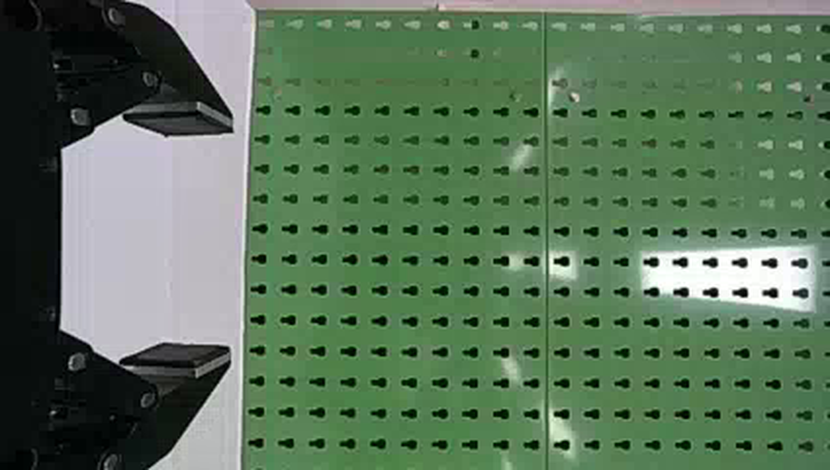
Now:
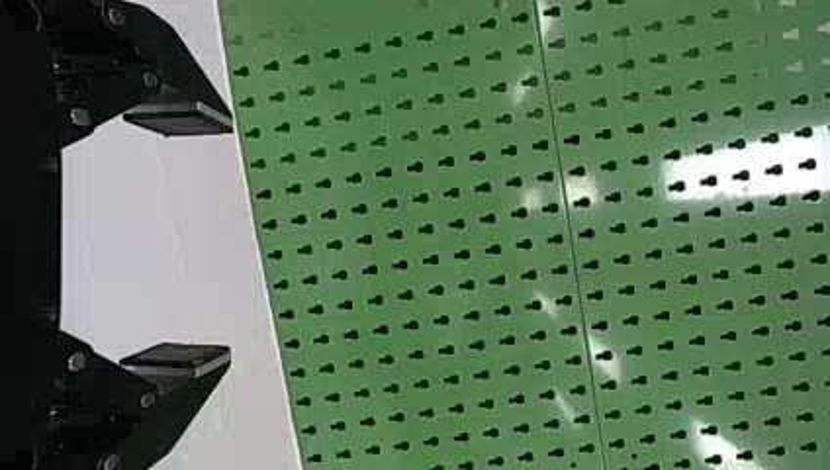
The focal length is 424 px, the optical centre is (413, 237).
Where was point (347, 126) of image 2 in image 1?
[353, 179]
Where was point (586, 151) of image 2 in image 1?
[573, 244]
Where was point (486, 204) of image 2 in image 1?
[471, 275]
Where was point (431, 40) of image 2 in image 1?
[446, 115]
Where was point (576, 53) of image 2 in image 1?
[576, 152]
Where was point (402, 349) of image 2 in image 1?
[365, 404]
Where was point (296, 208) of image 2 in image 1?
[288, 247]
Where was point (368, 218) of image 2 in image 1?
[357, 269]
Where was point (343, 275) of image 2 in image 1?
[322, 320]
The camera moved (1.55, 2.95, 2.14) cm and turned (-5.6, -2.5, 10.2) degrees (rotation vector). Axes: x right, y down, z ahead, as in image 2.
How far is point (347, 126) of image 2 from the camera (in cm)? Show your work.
In image 1: (353, 179)
Lens distortion: small
Without the rotation = (353, 179) rotated by (5.6, 2.5, -10.2) degrees = (358, 147)
Disparity in y = 147 - 126 = 21 px
Pixels from centre = 147 - 237 = -90 px
Depth = (focal length * move down - pixels from centre * move ahead) / disparity = (424 * 2.95 - (-90) * 2.14) / 21 = (1250.8 - (-192.6)) / 21 = 1443.4 / 21 = 68.7 cm
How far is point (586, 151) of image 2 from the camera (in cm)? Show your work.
In image 1: (573, 244)
Lens distortion: small
Without the rotation = (573, 244) rotated by (5.6, 2.5, -10.2) degrees = (590, 172)
Disparity in y = 172 - 151 = 21 px
Pixels from centre = 172 - 237 = -65 px
Depth = (focal length * move down - pixels from centre * move ahead) / disparity = (424 * 2.95 - (-65) * 2.14) / 21 = (1250.8 - (-139.1)) / 21 = 1389.9 / 21 = 66.2 cm
